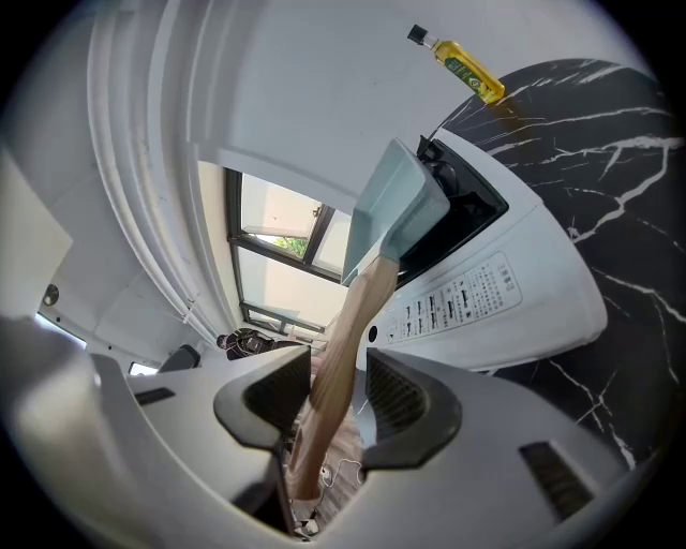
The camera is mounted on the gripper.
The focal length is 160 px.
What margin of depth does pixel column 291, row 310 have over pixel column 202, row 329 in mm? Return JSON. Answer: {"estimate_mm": 895}
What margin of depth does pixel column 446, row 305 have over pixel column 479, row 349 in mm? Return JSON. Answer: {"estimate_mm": 36}
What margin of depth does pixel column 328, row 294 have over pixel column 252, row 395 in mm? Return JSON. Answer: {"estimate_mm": 2132}
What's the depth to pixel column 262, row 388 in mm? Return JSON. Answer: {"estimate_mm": 57}
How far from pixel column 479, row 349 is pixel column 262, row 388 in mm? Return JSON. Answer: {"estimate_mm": 124}
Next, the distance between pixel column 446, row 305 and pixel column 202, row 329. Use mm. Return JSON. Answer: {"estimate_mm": 2817}
